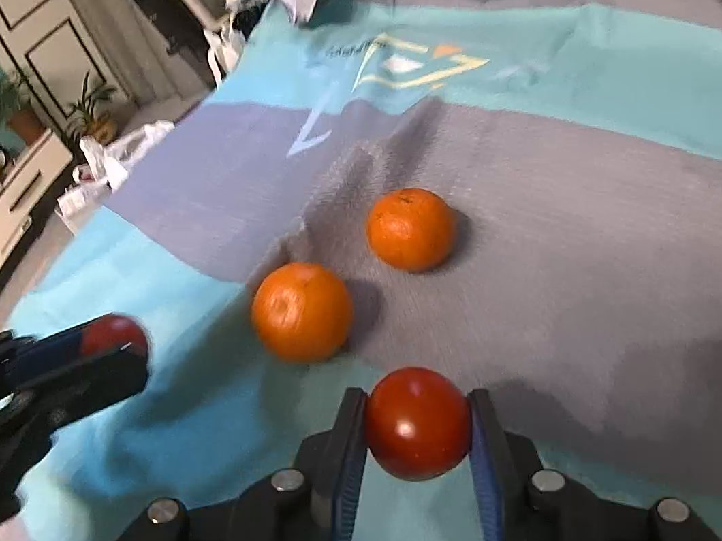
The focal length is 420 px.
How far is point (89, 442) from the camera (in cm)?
17.0
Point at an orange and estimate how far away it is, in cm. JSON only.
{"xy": [303, 311], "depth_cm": 16.9}
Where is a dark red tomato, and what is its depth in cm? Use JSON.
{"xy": [417, 416], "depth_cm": 10.4}
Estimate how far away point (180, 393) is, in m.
0.172
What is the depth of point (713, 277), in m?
0.157
